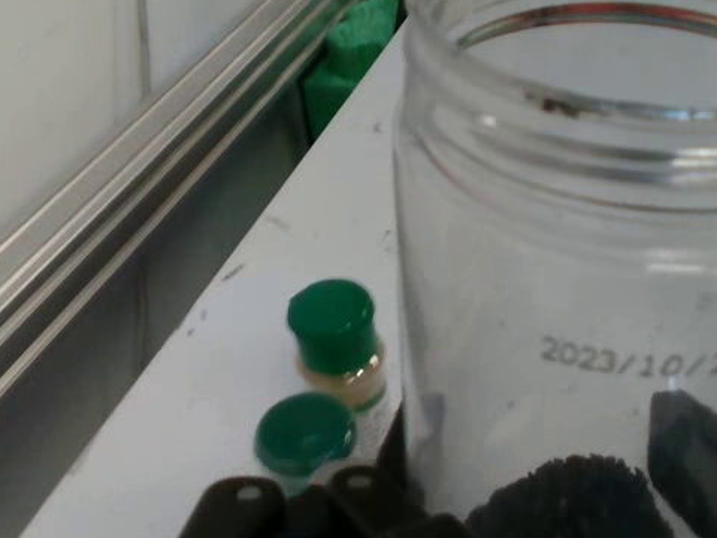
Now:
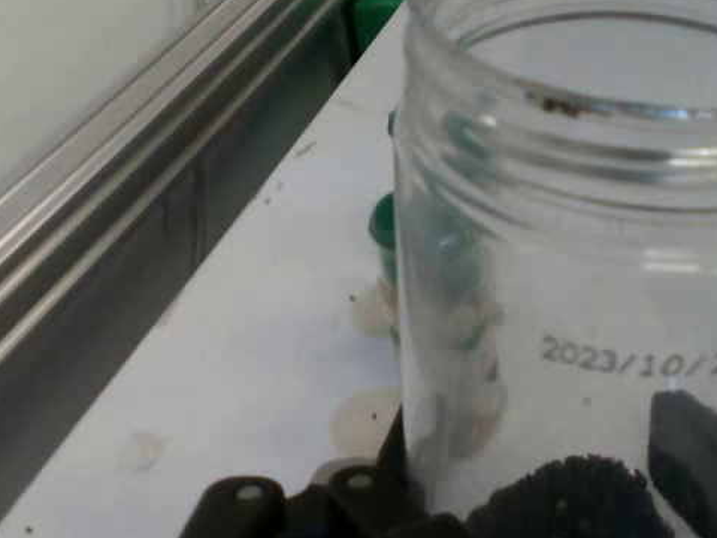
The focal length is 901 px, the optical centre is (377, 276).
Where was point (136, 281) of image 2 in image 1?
[75, 373]
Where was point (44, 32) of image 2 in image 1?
out of view
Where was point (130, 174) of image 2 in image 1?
[63, 283]
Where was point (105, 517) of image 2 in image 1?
out of view
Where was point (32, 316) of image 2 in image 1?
out of view
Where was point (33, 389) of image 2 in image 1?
out of view
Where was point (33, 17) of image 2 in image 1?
out of view
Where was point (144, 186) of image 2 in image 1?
[78, 291]
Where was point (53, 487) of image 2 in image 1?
out of view
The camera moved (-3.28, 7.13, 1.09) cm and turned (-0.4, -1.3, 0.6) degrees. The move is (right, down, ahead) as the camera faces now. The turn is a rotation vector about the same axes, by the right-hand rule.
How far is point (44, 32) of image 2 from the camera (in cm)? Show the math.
Same point in image 1: out of view, so can't triangulate
Depth ≈ 63.9 cm
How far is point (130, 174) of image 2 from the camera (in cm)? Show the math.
Same point in image 1: (63, 283)
Lens distortion: small
Without the rotation = (63, 283) rotated by (0.4, 1.3, -0.6) degrees = (86, 280)
Disparity in y = 280 - 174 = 106 px
Pixels from centre = 280 - 276 = 4 px
Depth = (focal length * move down - pixels from centre * move ahead) / disparity = (901 * 7.13 - 4 * 1.09) / 106 = (6424.13 - 4.36) / 106 = 6419.77 / 106 = 60.6 cm
